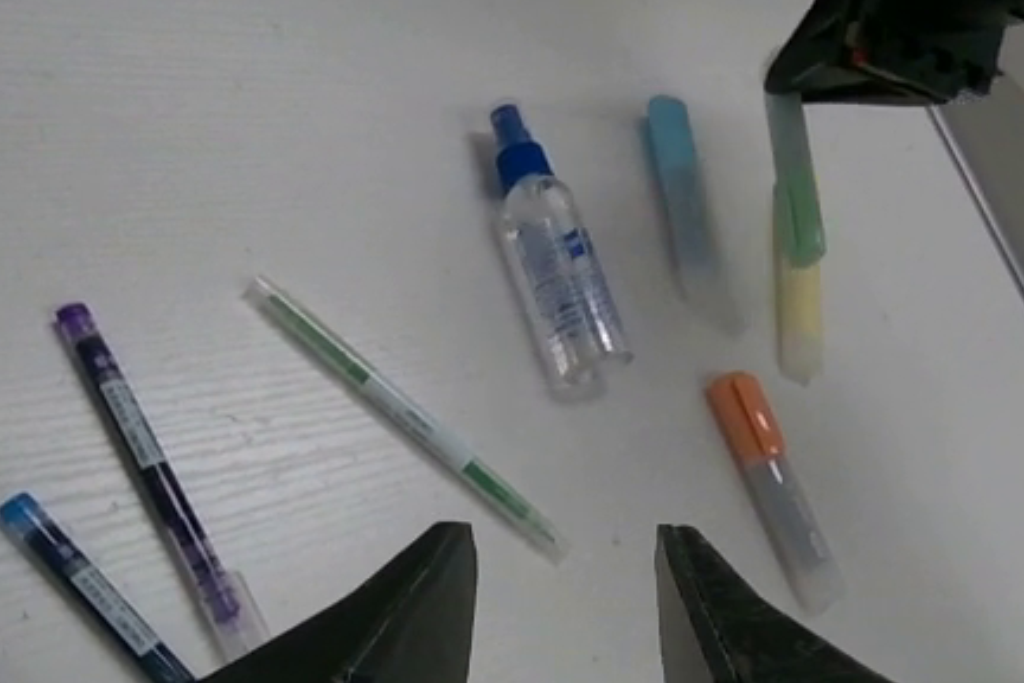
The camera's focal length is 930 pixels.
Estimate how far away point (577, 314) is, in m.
0.41
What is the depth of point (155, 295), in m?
0.31
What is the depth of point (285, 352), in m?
0.33
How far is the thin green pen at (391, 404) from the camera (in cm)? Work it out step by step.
Actual size ≈ 15.4 cm
Edge pixels: (249, 283), (563, 551)
Size in pixels = √((563 - 249)² + (551 - 283)²) = 413 px
Depth = focal length × actual size / size in pixels = 930 × 15.4 / 413 = 34.7 cm
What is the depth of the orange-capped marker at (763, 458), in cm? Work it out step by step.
Actual size ≈ 11.9 cm
Edge pixels: (724, 372), (829, 603)
Size in pixels = √((829 - 724)² + (603 - 372)²) = 254 px
Depth = focal length × actual size / size in pixels = 930 × 11.9 / 254 = 43.6 cm
